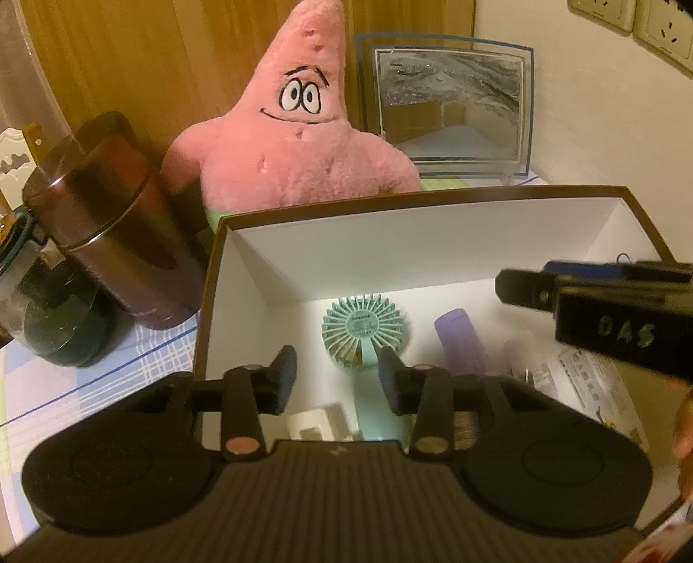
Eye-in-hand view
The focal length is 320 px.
1. How much distance separates the camera from the lilac cylindrical bottle at x=458, y=341?
a: 9 inches
b: 4 inches
a
2. How much distance separates the camera from the mint-green plastic handheld fan at x=361, y=326?
a: 18 inches
b: 35 inches
c: 9 inches
c
3. How much distance separates the camera from pixel x=556, y=129?
a: 4 inches
b: 7 inches
c: 12 inches
d: 21 inches
c
4. How much distance separates the camera from pixel x=128, y=150?
a: 11 inches
b: 7 inches
c: 5 inches
d: 3 inches
b
